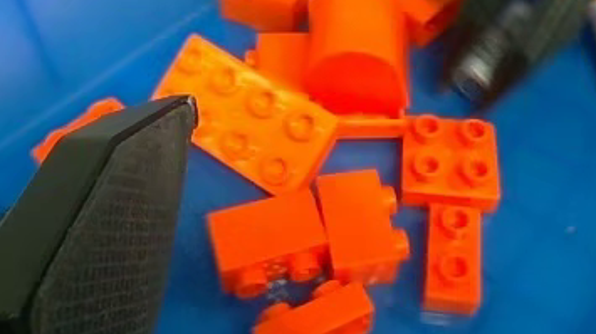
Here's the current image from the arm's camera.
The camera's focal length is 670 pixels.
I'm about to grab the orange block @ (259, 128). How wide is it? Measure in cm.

2.9 cm or so.

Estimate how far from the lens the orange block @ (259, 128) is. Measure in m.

0.205 m.

